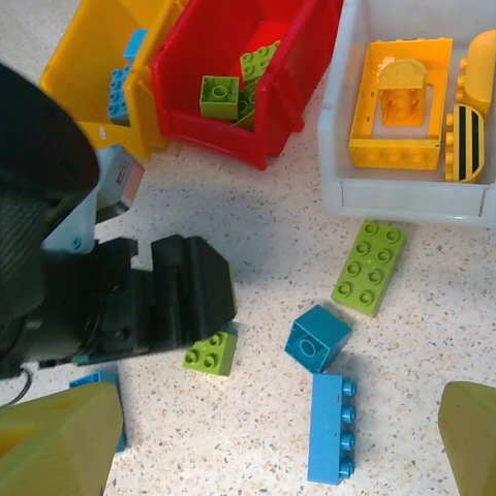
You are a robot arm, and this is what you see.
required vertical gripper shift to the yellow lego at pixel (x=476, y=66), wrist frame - Up: 64 millimeters
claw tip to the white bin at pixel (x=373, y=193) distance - 210 millimeters
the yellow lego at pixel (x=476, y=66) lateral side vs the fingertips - Right
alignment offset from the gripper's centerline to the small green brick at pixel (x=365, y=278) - Right: 62 millimeters; down: 70 millimeters
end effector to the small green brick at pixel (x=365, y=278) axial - 178 millimeters
